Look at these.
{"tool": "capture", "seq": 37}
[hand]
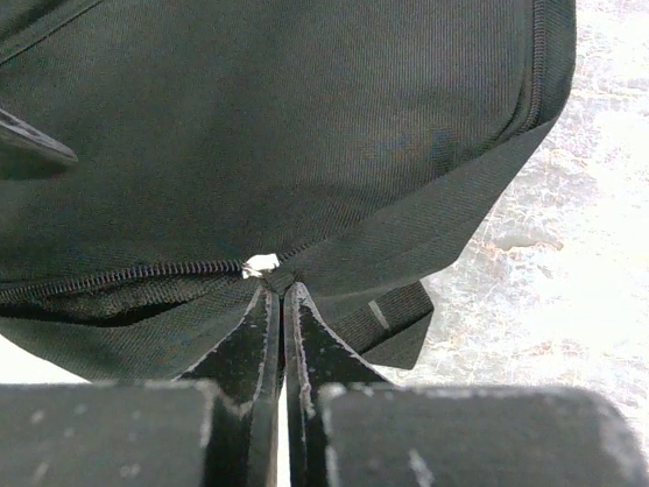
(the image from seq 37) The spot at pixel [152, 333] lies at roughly 216 mm from the camera.
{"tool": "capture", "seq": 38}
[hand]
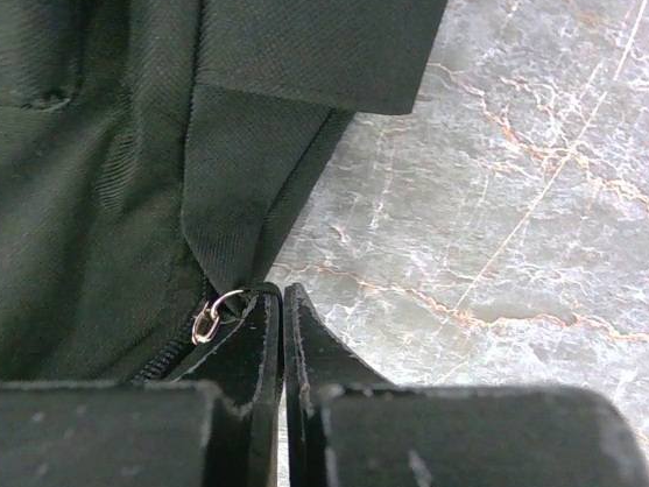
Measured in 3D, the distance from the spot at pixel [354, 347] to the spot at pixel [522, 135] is 90 mm.
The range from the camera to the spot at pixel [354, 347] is 184 mm.
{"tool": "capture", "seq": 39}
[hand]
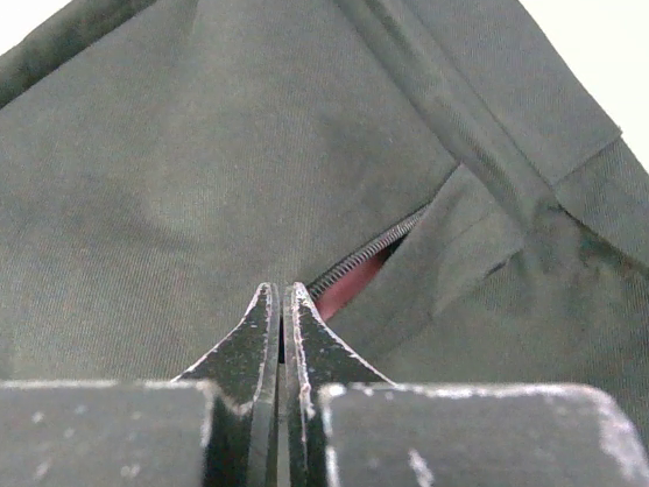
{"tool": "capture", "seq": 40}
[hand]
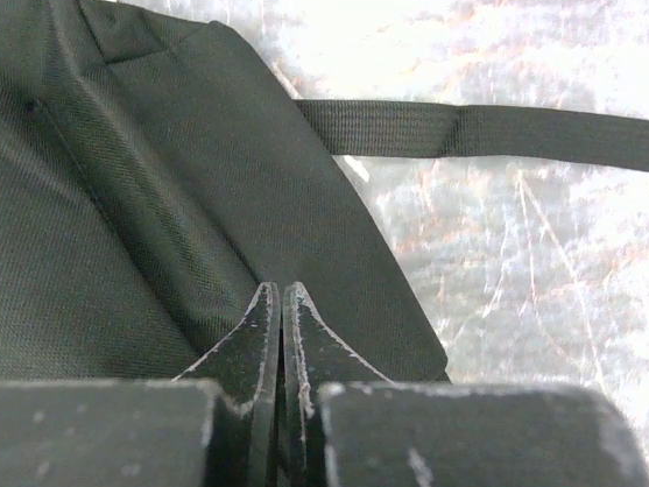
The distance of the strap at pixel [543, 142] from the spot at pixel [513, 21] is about 60 mm.
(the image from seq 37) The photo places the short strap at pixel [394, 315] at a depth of 274 mm.
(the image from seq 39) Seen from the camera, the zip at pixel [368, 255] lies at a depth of 210 mm.
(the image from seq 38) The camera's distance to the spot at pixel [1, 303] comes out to 145 mm.
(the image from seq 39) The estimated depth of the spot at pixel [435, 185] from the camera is 213 mm.
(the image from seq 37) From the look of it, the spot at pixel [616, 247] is 293 mm from the camera.
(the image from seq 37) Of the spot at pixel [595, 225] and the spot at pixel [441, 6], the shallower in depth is the spot at pixel [441, 6].
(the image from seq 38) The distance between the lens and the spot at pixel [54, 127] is 129 mm.
